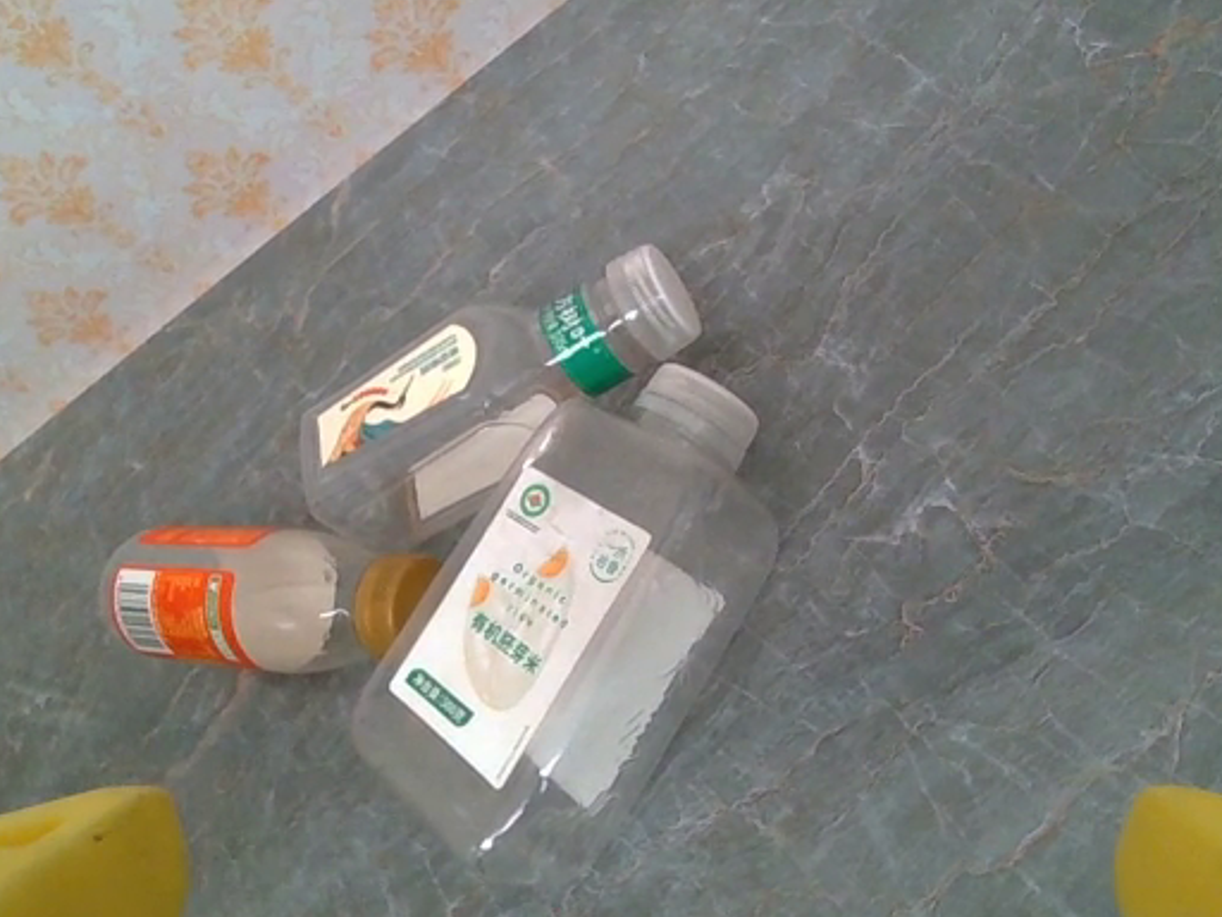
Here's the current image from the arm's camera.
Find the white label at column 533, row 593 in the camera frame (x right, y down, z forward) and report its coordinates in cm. -3.5, 3.6, 29.2
